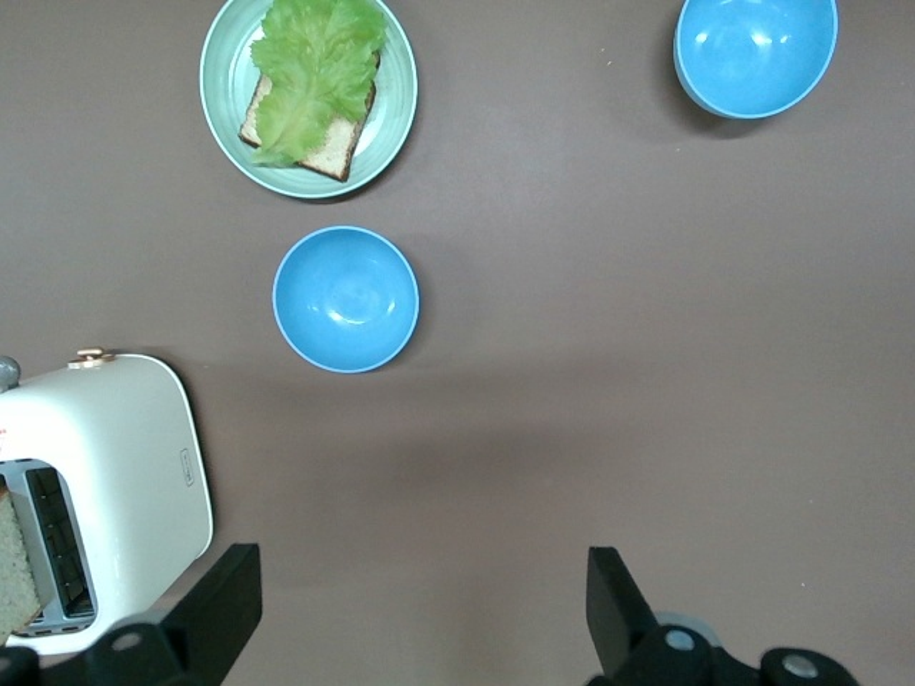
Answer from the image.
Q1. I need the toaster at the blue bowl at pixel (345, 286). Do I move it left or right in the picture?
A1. right

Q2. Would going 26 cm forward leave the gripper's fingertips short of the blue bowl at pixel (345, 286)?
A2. yes

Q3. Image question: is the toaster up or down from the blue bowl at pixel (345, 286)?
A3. down

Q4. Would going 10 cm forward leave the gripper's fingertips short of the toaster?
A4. yes

